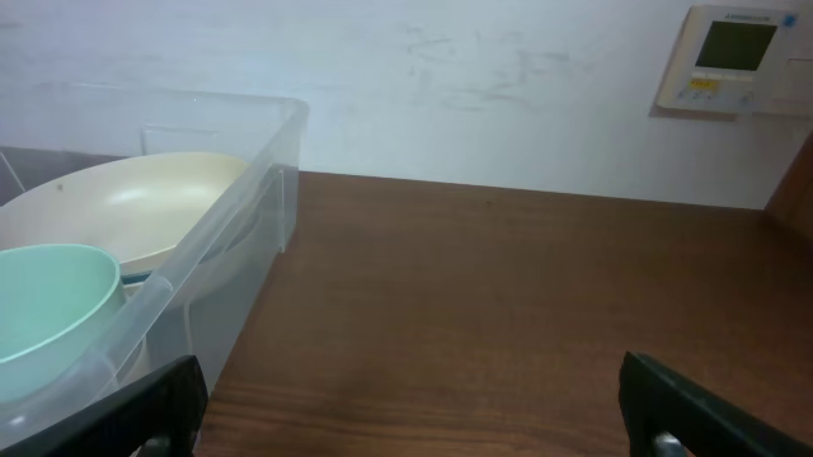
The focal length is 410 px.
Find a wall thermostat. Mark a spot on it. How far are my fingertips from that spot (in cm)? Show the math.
Where the fingertips would meet: at (402, 378), depth ≈ 9.5 cm
Wall thermostat: at (729, 56), depth ≈ 52.4 cm
Ahead = object depth − fingertip depth = 52.4 − 9.5 = 42.9 cm
Right of the fingertips ≈ 42.0 cm
Down from the fingertips ≈ -25.4 cm
Total distance = √(ahead² + right² + down²) = √(42.9² + 42.0² + (-25.4)²) = 65.2 cm
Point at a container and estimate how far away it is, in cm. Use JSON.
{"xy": [85, 125], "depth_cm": 42.7}
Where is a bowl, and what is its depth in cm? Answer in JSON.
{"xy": [60, 278], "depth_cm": 18.8}
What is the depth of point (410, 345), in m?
0.331
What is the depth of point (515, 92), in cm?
56.2
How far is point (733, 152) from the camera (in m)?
0.590
